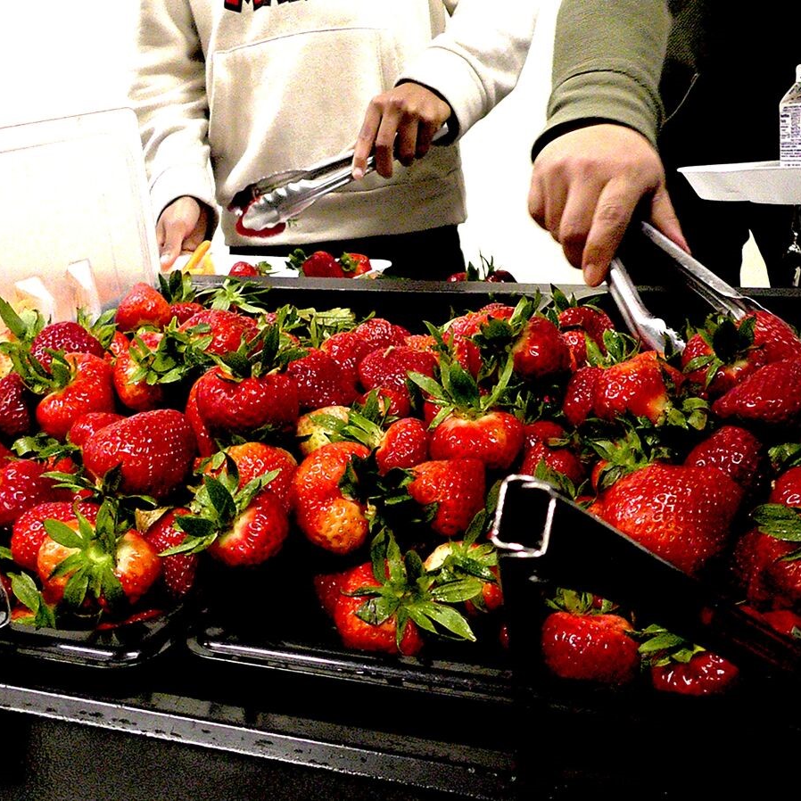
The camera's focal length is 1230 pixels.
**Question:** Let me know how far beyond the metal tong at 298,188 the black pants at 391,247 sits along the viewing direction.
A) 48 inches B) 23 inches C) 11 inches
**Answer:** C) 11 inches

**Question:** Answer this for the image: the surface at 95,287 closer to the camera than the surface at 680,598?
A) No B) Yes
**Answer:** A) No

**Question:** camera to the surface at 127,651 distance pls
A) 57 inches B) 14 inches C) 35 inches D) 22 inches
**Answer:** D) 22 inches

**Question:** What is the distance between the metal tong at 298,188 and the surface at 680,598, measured point to point?
A) 17 inches B) 57 inches C) 31 inches
**Answer:** C) 31 inches

**Question:** Say the depth of the surface at 63,162.
A) 86 inches B) 57 inches C) 37 inches
**Answer:** C) 37 inches

